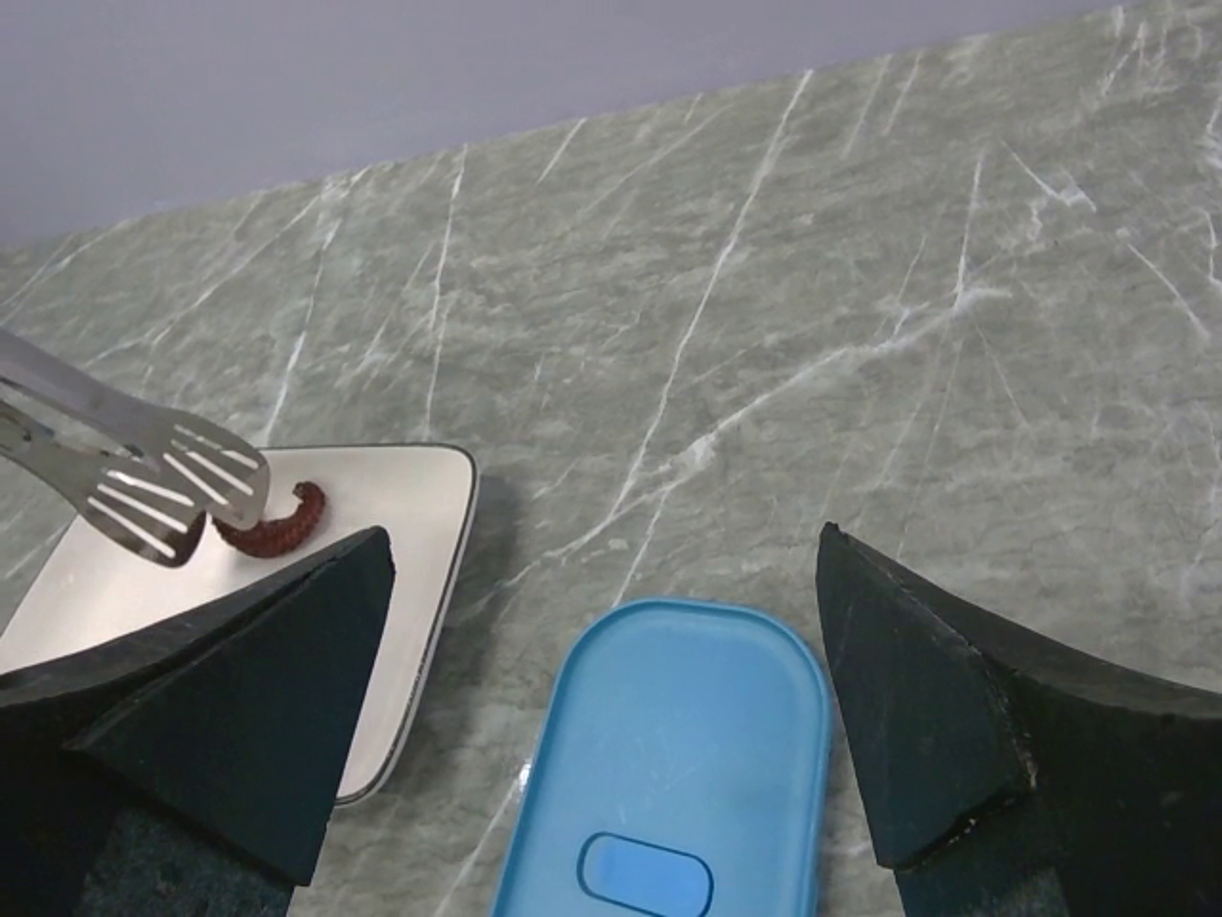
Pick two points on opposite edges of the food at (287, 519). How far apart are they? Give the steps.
Actual size ≈ 5.1 cm
Edges: (230, 545), (326, 503)
Size in pixels = √((326 − 230)² + (545 − 503)²) = 105 px
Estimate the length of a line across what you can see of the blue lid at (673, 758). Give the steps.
Actual size ≈ 10.5 cm
Edges: (535, 758), (827, 758)
Size in pixels = 827 − 535 = 292 px
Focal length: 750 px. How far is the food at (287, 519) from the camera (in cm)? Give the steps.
Distance = focal length × actual size / size in pixels = 750 × 5.1 / 105 = 36.4 cm
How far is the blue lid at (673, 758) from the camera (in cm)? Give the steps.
Distance = focal length × actual size / size in pixels = 750 × 10.5 / 292 = 27.0 cm
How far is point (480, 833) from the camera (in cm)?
27.6
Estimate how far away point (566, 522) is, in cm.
33.6
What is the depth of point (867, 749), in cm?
11.5
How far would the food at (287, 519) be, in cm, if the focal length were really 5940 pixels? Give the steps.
Distance = focal length × actual size / size in pixels = 5940 × 5.1 / 105 = 288.5 cm
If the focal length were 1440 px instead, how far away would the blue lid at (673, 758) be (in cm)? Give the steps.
Distance = focal length × actual size / size in pixels = 1440 × 10.5 / 292 = 51.8 cm
